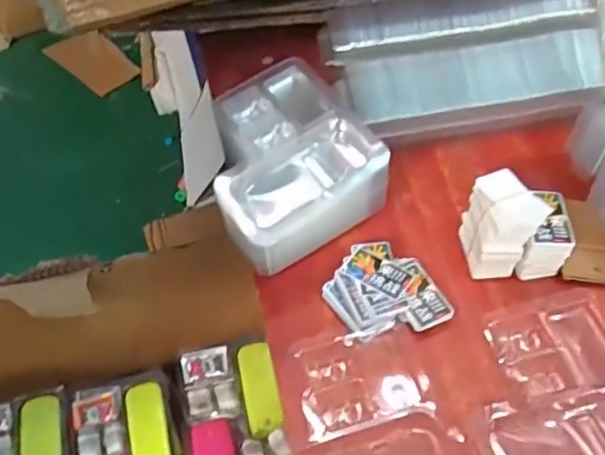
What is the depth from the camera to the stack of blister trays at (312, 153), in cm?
48.9
